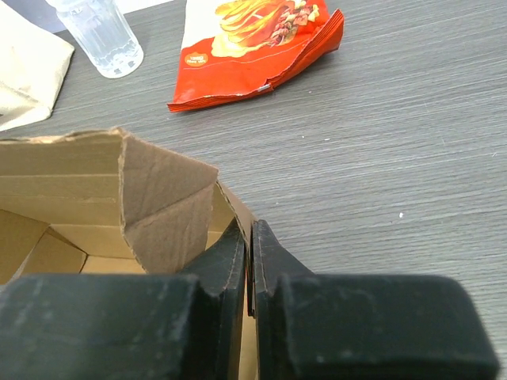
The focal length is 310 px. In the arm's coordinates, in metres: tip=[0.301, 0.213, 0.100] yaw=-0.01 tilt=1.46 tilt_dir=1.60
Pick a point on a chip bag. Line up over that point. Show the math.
Chip bag: pixel (243, 47)
Spot straight below the gripper: (248, 227)
Gap right in the picture ≈ -0.029 m
Gap up in the picture ≈ 0.254 m
Picture right, in the arm's axes = (cos(yaw), sin(yaw)) = (cos(-0.01), sin(-0.01)) = (1.000, -0.010)
Picture up, in the arm's axes = (-sin(yaw), cos(yaw)) = (0.010, 1.000)
Move = gap right × picture right + gap up × picture up = -0.029 × (1.000, -0.010) + 0.254 × (0.010, 1.000) = (-0.026, 0.254) m
New position = tip + move = (0.301, 0.213) + (-0.026, 0.254) = (0.275, 0.467) m
Length of the move = √((-0.026)² + 0.254²) = 0.255 m
Lined up before moving (within 0.02 m)? 0.255 ≥ 0.02, so no
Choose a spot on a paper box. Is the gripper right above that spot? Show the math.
Paper box: pixel (104, 201)
Spot straight below the gripper: (248, 227)
Gap right in the picture ≈ -0.065 m
Gap up in the picture ≈ 0.009 m
Picture right, in the arm's axes = (cos(yaw), sin(yaw)) = (cos(-0.01), sin(-0.01)) = (1.000, -0.010)
Picture up, in the arm's axes = (-sin(yaw), cos(yaw)) = (0.010, 1.000)
Move = gap right × picture right + gap up × picture up = -0.065 × (1.000, -0.010) + 0.009 × (0.010, 1.000) = (-0.065, 0.010) m
New position = tip + move = (0.301, 0.213) + (-0.065, 0.010) = (0.236, 0.223) m
Length of the move = √((-0.065)² + 0.010²) = 0.066 m
Lined up (within 0.02 m)? 0.066 ≥ 0.02, so no
